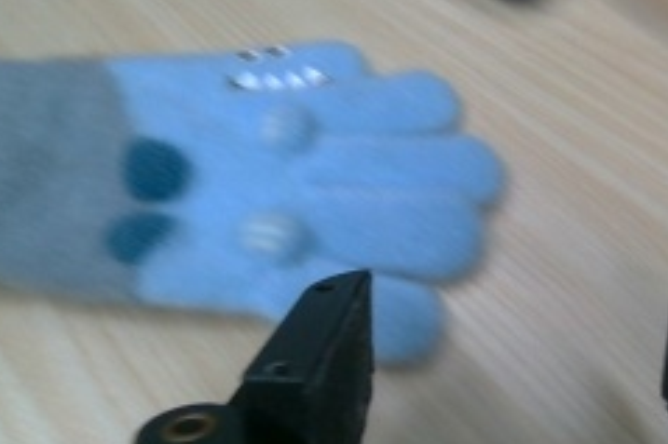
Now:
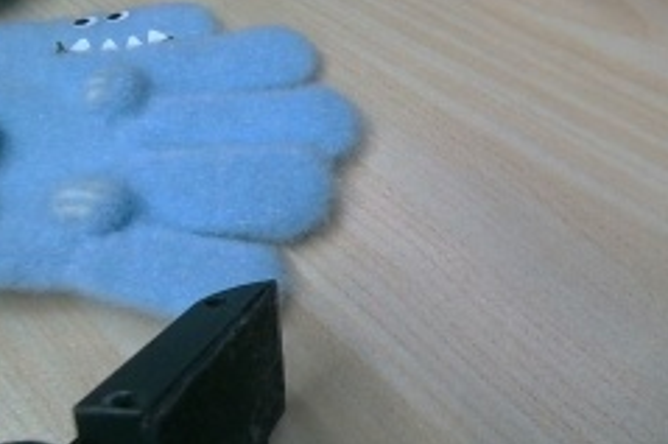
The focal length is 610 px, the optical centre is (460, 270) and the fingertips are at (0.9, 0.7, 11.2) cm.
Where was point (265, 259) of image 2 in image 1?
[421, 297]
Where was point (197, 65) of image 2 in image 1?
[356, 108]
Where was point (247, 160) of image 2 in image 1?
[405, 203]
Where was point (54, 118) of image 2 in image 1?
[235, 153]
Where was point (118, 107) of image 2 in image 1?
[291, 145]
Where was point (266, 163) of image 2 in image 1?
[422, 206]
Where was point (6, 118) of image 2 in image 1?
[194, 151]
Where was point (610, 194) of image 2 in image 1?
out of view
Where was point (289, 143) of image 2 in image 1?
[440, 188]
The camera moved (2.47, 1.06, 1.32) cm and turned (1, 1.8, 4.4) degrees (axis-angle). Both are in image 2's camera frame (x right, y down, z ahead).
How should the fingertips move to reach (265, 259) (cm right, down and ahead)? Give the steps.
Match in image 1: (421, 297)
Lens distortion: small
Without the rotation = (421, 297) rotated by (-1, -1.8, -4.4) degrees = (404, 311)
Shift in x = 404 − 265 = 139 px
Pixels from centre = 404 − 460 = -56 px
Depth = (focal length × move right − pixels from centre × move ahead) ÷ shift = (610 × 2.47 − (-56) × 1.32) ÷ 139 = (1506.7 − (-73.92)) ÷ 139 = 1580.62 ÷ 139 = 11.4 cm
Right of the camera = (x − centre x) × depth ÷ focal length = (265 − 460) × 11.4 ÷ 610 = -3.6 cm
Down from the camera = (y − centre y) × depth ÷ focal length = (259 − 270) × 11.4 ÷ 610 = -0.2 cm
From the fingertips = (right, down, depth) − fingertips = (-3.6, -0.2, 11.4) − (0.9, 0.7, 11.2) = (-4.5, -0.9, 0.2) cm
Is that point where the fingertips would close? maybe
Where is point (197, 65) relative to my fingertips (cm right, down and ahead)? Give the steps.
Match in image 1: (356, 108)
Lens distortion: small
Without the rotation = (356, 108) rotated by (-1, -1.8, -4.4) degrees = (325, 128)
Shift in x = 325 − 197 = 128 px
Pixels from centre = 325 − 460 = -135 px
Depth = (focal length × move right − pixels from centre × move ahead) ÷ shift = (610 × 2.47 − (-135) × 1.32) ÷ 128 = (1506.7 − (-178.2)) ÷ 128 = 1684.9 ÷ 128 = 13.2 cm
Right of the camera = (x − centre x) × depth ÷ focal length = (197 − 460) × 13.2 ÷ 610 = -5.7 cm
Down from the camera = (y − centre y) × depth ÷ focal length = (65 − 270) × 13.2 ÷ 610 = -4.4 cm
From the fingertips = (right, down, depth) − fingertips = (-5.7, -4.4, 13.2) − (0.9, 0.7, 11.2) = (-6.6, -5.1, 2.0) cm
Is that point where the fingertips would close? no
